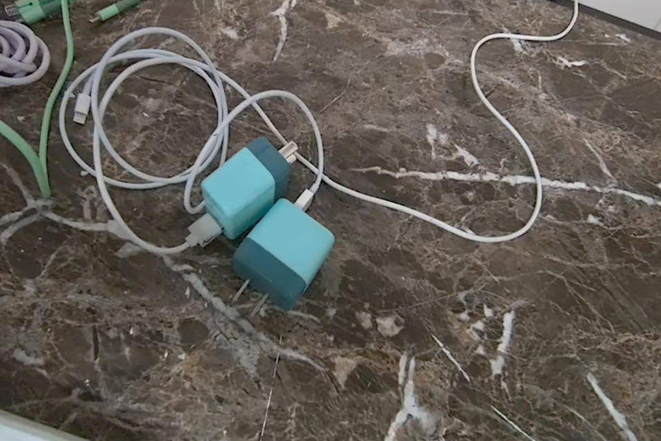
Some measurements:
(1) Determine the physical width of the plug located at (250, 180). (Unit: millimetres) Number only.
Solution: 34
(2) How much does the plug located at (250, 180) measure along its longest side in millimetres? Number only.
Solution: 50
